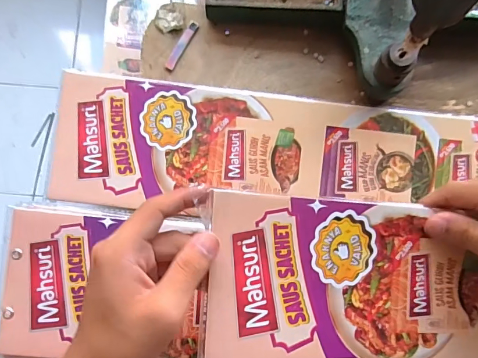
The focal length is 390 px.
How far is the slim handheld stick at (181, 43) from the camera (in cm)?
38.6
